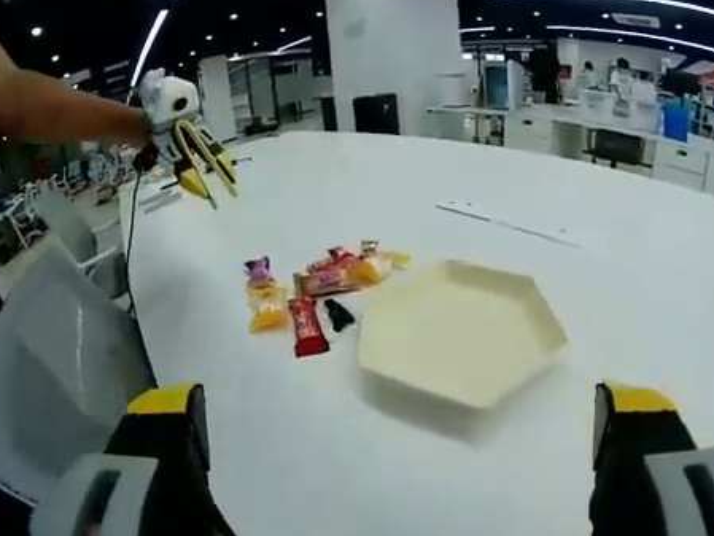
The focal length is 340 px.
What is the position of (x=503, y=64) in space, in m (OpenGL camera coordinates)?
(1.024, 1.474, -1.928)

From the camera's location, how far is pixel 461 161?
3.082 feet

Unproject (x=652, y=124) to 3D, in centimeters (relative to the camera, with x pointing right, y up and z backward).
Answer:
(198.2, 94.9, -144.6)

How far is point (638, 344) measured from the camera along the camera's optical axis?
264mm

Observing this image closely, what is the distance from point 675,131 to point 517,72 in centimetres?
126.6

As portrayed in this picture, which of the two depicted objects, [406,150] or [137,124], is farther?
[406,150]

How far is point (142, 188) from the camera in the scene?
1.260 m

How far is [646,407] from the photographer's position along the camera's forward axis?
0.213 ft

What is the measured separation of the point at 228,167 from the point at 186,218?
463 mm

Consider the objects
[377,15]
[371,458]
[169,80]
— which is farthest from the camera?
[377,15]

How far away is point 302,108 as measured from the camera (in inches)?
211.37

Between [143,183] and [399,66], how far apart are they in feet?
7.787

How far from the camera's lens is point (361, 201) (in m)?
0.730

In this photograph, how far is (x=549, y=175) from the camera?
2.526 feet

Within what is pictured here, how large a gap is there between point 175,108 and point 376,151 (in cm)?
88.5

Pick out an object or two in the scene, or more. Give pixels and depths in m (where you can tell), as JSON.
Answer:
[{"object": "candies", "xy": [315, 293], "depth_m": 0.433}, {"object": "chair", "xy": [48, 366]}, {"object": "tray", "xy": [458, 331], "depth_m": 0.341}]

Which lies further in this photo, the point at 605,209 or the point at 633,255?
the point at 605,209

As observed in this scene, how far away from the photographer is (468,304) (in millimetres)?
377
